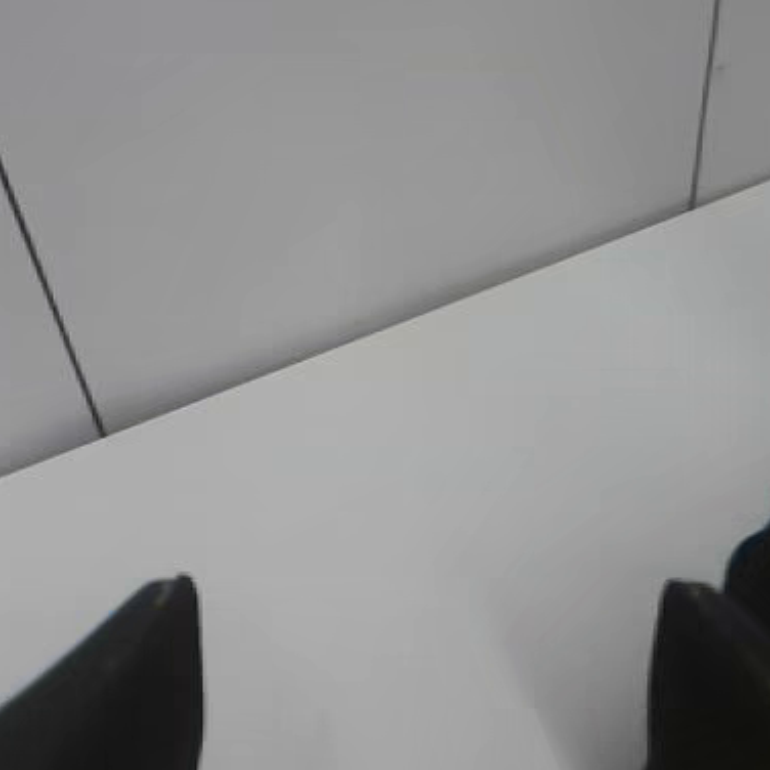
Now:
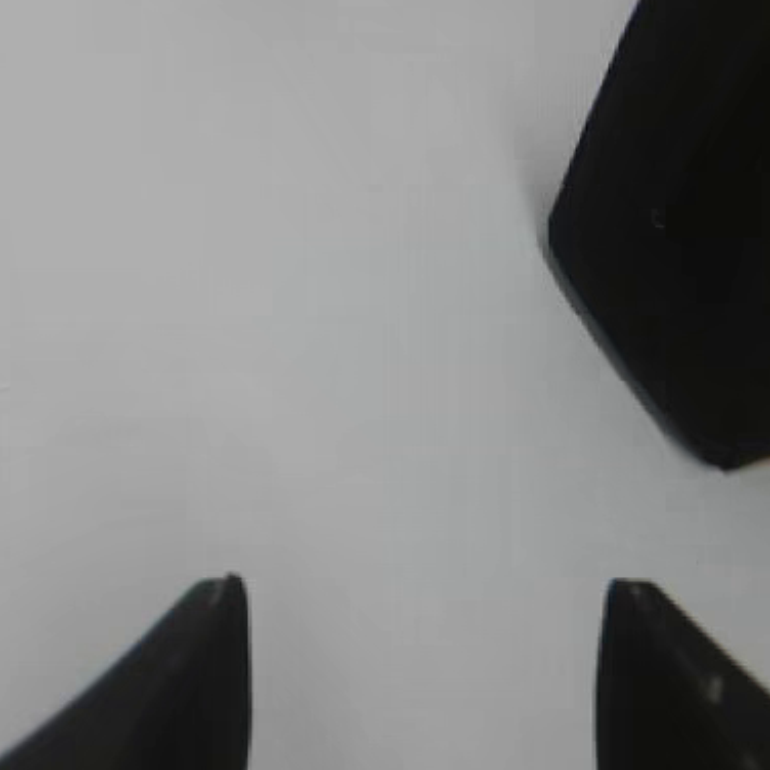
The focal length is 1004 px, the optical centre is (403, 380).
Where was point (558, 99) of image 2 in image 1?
[584, 559]
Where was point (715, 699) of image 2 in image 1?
on the gripper
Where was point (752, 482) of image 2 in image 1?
out of view
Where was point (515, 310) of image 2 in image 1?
out of view
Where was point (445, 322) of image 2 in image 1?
out of view
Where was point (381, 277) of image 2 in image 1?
out of view
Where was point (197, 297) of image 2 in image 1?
out of view
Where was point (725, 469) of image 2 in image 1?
out of view
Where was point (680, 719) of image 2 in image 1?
on the gripper
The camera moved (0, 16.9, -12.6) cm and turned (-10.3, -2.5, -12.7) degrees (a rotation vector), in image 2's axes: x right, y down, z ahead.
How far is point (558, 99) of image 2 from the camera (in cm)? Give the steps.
In image 1: (584, 559)
Lens distortion: small
Corrected for the turn = (584, 559) rotated by (10.3, 2.5, 12.7) degrees = (602, 418)
Parallax in y = 418 - 99 = 319 px
Pixels from centre = 418 - 380 = 38 px
Depth = (focal length * move down - pixels from centre * move ahead) / parallax = (1004 * 16.9 - 38 * (-12.6)) / 319 = (16967.6 - (-478.8)) / 319 = 17446.4 / 319 = 54.7 cm
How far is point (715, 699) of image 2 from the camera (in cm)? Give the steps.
In image 1: it moves with the camera, so can't triangulate
Depth ≈ 9.0 cm
